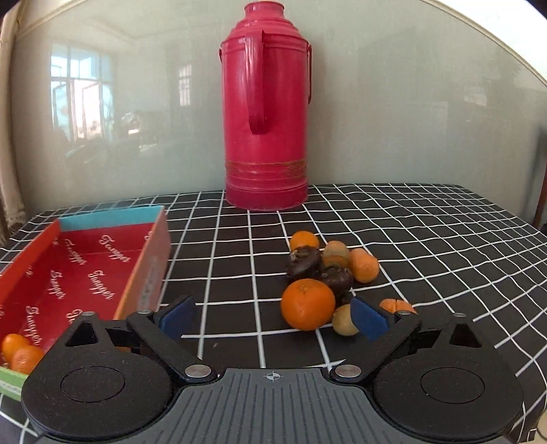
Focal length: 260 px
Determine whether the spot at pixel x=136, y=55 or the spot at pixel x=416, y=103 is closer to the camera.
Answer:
The spot at pixel x=136, y=55.
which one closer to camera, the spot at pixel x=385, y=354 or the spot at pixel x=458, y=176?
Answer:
The spot at pixel x=385, y=354.
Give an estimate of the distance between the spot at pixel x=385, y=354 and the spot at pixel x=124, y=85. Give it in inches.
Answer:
23.0 inches.
